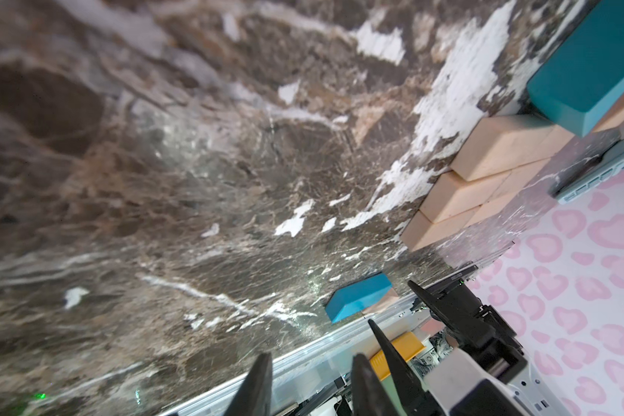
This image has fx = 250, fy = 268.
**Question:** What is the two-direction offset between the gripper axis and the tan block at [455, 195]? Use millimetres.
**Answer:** right 86 millimetres and up 35 millimetres

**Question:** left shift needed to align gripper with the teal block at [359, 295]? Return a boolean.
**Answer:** false

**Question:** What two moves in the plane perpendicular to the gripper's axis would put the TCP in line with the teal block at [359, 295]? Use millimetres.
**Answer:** right 40 millimetres and down 57 millimetres

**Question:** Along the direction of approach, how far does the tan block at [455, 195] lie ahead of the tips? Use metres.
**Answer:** 0.082 metres

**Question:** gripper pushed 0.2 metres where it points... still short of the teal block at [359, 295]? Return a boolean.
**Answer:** false

